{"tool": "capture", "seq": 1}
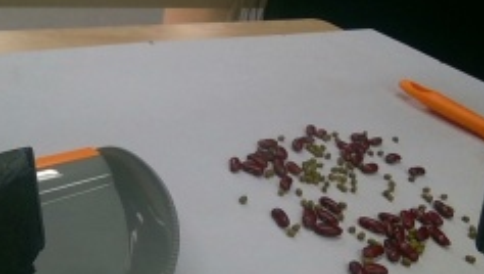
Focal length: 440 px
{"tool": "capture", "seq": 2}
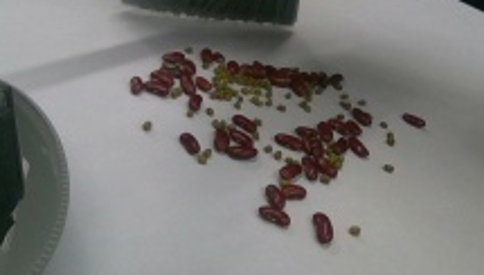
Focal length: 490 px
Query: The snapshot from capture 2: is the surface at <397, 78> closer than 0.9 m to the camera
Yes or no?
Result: yes
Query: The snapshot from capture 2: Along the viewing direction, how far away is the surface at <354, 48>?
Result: Close to 0.415 m.
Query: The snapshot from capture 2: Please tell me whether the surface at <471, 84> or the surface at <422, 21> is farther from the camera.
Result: The surface at <422, 21>, it's more distant.
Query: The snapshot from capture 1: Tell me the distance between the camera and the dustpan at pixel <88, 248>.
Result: Somewhere near 0.210 m.
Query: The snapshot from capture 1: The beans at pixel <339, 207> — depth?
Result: I'd estimate 0.289 m.
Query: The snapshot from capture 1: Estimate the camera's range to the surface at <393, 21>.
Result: It's 1.126 m away.
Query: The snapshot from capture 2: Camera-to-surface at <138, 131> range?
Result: Around 0.264 m.
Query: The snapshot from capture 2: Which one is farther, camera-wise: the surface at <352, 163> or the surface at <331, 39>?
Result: The surface at <331, 39> lies farther out.
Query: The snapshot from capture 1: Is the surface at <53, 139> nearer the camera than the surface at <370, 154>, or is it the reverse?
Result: The surface at <53, 139> is closer.
